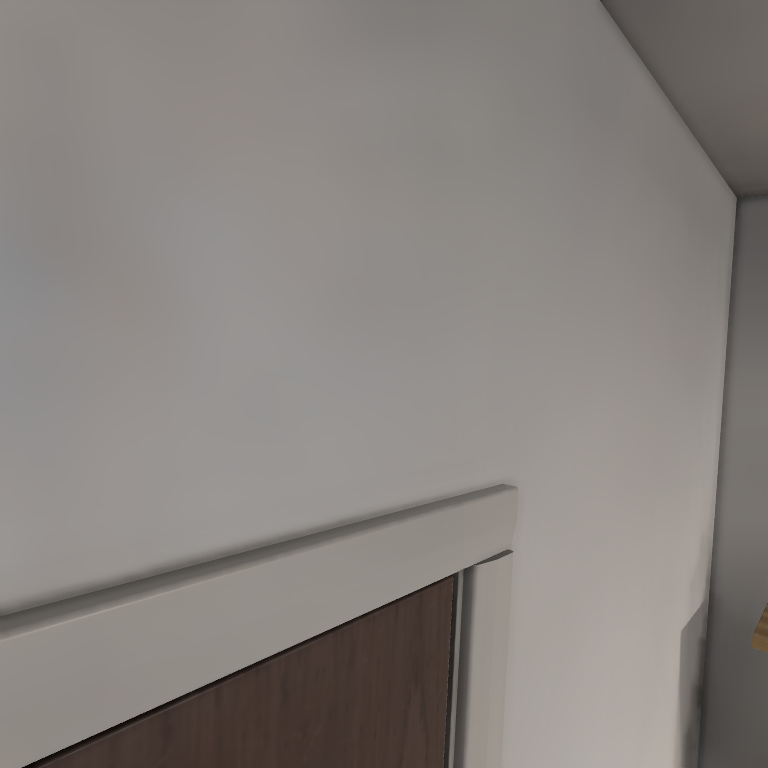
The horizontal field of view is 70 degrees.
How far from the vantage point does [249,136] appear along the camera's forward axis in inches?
9.62

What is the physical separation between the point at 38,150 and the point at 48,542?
0.445 feet

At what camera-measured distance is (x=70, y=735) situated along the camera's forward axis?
0.192 metres

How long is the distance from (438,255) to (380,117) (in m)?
0.090

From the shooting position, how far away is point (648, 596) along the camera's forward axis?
0.768 m

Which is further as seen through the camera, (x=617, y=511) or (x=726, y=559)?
(x=726, y=559)

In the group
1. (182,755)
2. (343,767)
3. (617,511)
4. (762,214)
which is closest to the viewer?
(182,755)

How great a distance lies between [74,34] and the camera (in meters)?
0.190

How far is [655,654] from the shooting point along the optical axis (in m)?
0.815

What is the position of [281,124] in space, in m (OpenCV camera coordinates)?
(-0.048, -0.123, 0.257)

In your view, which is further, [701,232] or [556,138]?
[701,232]

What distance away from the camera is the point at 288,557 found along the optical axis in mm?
258

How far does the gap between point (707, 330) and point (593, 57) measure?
1.972 feet

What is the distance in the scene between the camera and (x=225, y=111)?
0.235m

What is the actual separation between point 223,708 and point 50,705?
90 millimetres

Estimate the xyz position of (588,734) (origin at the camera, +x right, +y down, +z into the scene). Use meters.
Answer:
(0.233, 0.399, 0.619)

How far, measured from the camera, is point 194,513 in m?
0.235

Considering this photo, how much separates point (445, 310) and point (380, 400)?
0.085m

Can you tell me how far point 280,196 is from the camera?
0.849 feet

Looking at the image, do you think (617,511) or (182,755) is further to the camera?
(617,511)

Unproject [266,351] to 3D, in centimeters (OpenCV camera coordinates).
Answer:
(-5.6, -1.5, 25.8)

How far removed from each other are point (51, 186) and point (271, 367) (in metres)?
0.113

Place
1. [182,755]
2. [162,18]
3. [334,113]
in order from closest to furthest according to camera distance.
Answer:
1. [162,18]
2. [182,755]
3. [334,113]
